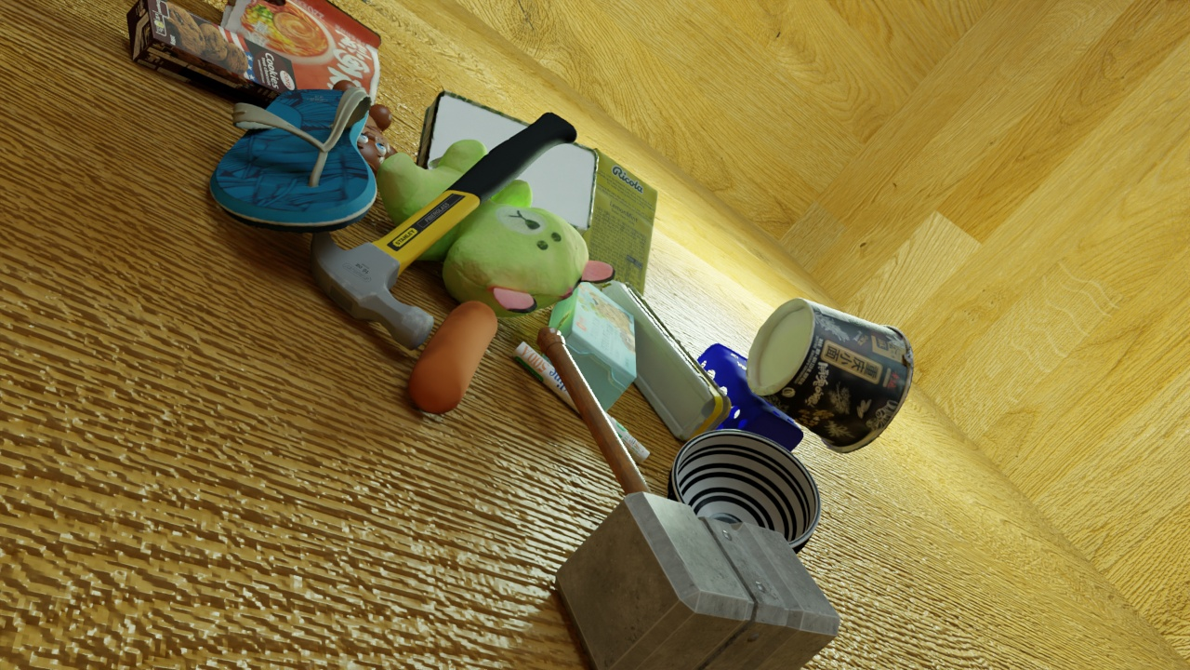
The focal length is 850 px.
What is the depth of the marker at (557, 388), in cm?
73.7
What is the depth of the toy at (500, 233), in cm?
77.0
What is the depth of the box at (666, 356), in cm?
90.4
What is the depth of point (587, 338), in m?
0.802
